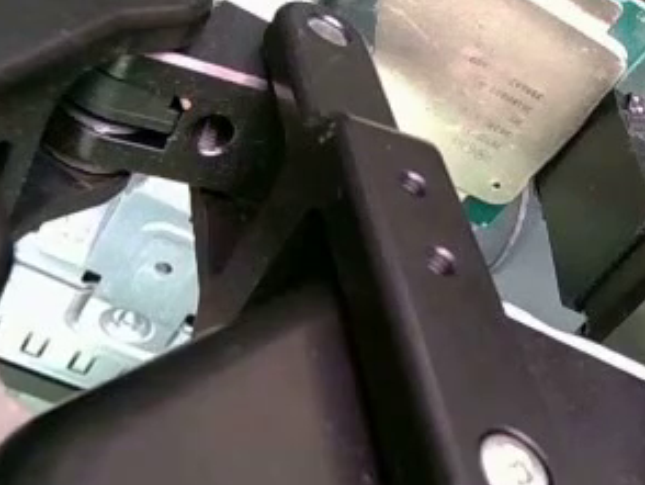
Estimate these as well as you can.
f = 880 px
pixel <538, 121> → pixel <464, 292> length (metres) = 0.083
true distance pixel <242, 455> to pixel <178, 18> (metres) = 0.059
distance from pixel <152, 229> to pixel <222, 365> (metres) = 0.236
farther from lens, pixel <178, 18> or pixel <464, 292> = pixel <178, 18>
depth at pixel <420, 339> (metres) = 0.074
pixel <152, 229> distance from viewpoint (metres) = 0.304
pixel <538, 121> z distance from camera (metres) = 0.156
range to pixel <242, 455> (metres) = 0.068
